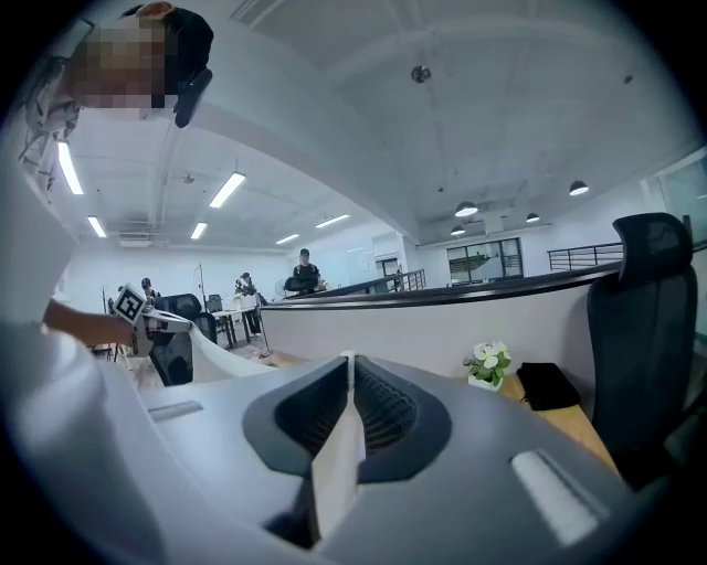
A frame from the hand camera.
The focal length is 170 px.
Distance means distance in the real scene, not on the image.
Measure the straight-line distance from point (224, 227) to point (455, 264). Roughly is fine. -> ~8.1 metres.
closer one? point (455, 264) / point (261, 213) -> Point (261, 213).
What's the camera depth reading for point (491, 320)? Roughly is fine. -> ~0.4 metres.
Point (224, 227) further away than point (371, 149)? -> Yep.
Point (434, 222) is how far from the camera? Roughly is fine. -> ~5.6 metres.
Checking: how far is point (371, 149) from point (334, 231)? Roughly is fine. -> ~3.5 metres.
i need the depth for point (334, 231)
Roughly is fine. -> ~5.7 metres.
